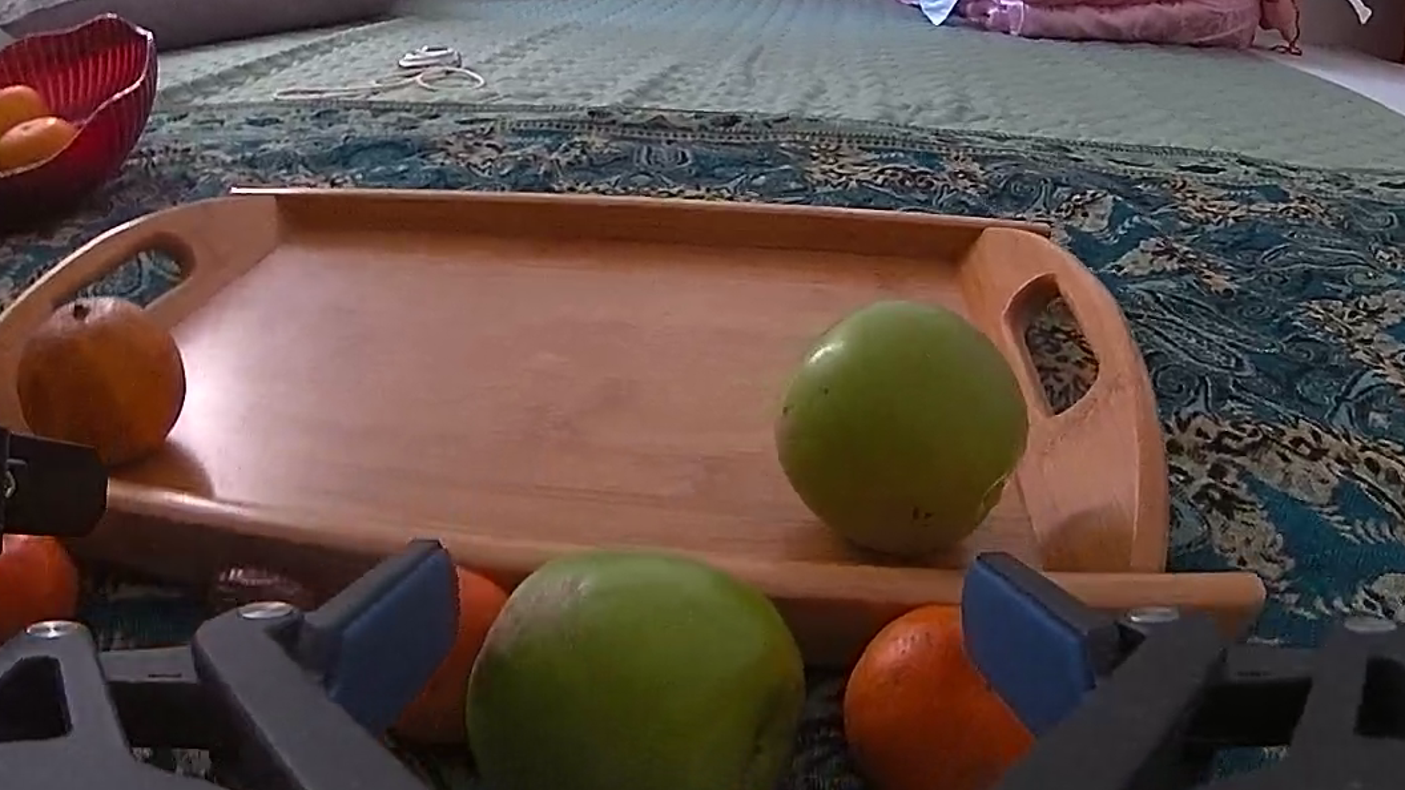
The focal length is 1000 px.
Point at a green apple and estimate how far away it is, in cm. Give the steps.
Pixel: (901, 427)
Endpoints: (821, 521), (986, 335)
Apparent size = sqrt((986 - 821)^2 + (521 - 335)^2) = 249 px
Physical size: about 5.6 cm
Depth = focal length * physical size / apparent size = 1000 * 5.6 / 249 = 22.5 cm
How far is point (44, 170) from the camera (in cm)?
46.8
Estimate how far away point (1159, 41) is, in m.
1.30
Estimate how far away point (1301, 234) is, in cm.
47.2
